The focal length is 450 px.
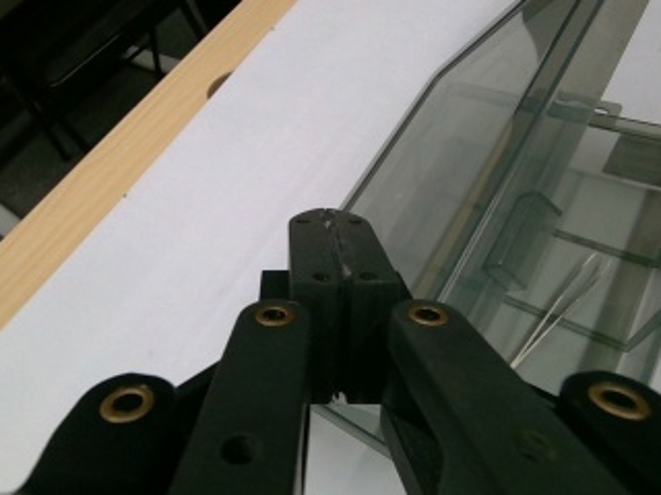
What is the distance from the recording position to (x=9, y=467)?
0.760 ft

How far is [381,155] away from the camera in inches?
11.59

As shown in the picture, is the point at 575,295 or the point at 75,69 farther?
the point at 75,69

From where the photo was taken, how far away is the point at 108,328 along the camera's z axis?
10.54 inches

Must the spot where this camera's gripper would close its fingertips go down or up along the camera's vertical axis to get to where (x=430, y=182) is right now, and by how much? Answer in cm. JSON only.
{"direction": "up", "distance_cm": 4.2}

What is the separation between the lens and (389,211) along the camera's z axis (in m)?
0.271

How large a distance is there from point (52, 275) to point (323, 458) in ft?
0.740

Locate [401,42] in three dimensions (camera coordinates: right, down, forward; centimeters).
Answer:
(5.6, -16.3, 35.9)

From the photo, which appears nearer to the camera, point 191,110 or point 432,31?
point 432,31

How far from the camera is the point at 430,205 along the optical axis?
0.884ft

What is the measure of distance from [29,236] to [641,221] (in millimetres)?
425

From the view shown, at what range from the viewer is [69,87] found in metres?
0.923

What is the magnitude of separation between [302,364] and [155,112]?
0.407 m

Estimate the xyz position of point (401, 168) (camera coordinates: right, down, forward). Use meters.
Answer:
(0.044, -0.050, 0.287)

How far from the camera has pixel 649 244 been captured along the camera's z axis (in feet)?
0.781

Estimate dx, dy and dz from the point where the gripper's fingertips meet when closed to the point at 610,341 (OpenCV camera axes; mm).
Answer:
(128, 42, 105)

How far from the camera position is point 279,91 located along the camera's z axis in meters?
0.354

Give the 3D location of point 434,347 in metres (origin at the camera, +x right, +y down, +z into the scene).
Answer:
(0.016, 0.015, 0.069)

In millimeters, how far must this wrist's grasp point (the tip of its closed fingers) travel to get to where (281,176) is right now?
205

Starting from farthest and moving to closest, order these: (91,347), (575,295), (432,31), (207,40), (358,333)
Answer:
(207,40) > (432,31) > (91,347) > (575,295) > (358,333)

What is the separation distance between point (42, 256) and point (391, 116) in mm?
289

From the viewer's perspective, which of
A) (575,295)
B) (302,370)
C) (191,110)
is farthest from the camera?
(191,110)

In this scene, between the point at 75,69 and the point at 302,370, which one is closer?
the point at 302,370

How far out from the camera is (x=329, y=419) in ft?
0.714

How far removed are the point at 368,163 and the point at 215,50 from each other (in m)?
0.247

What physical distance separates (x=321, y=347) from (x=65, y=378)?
0.237m

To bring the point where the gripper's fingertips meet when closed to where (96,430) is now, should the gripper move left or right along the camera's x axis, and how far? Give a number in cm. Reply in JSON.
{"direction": "left", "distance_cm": 3.0}
